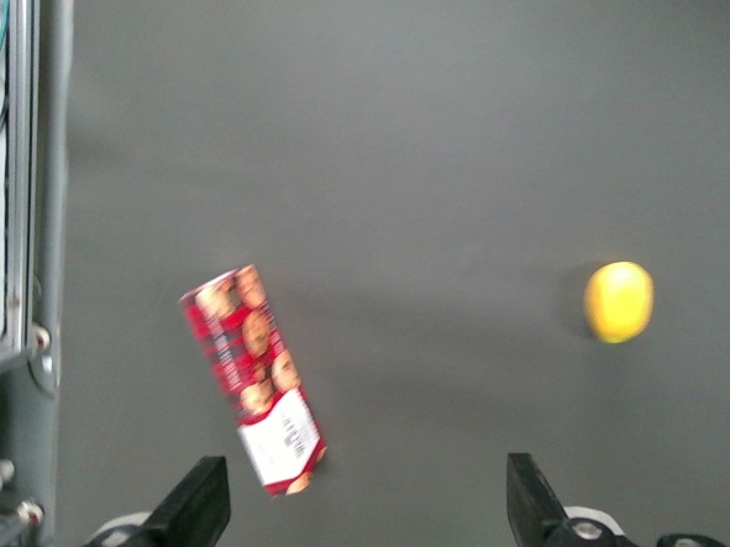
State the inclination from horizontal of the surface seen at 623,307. roughly 27°
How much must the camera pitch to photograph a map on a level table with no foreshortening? roughly 14°
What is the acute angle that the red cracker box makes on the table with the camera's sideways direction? roughly 71°
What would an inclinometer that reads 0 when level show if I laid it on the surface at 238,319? roughly 75°
